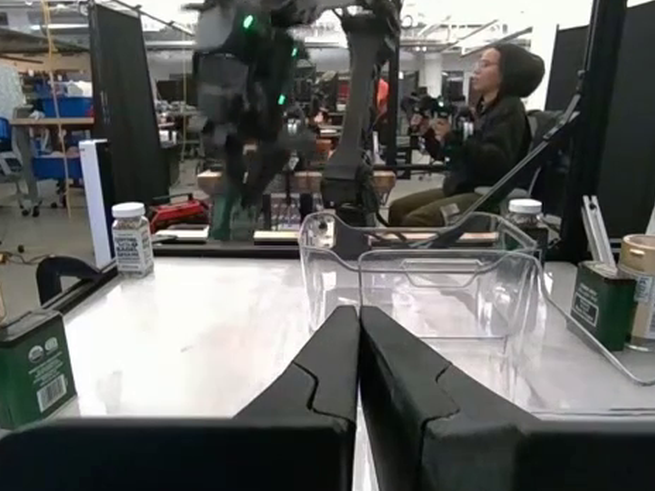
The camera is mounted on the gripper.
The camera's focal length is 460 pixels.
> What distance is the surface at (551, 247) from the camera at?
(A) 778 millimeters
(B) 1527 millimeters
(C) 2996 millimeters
(A) 778 millimeters
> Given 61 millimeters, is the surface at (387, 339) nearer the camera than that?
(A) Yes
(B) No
(B) No
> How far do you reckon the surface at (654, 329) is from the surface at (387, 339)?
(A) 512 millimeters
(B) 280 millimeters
(A) 512 millimeters
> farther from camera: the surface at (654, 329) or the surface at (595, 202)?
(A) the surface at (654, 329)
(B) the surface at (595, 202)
(B) the surface at (595, 202)
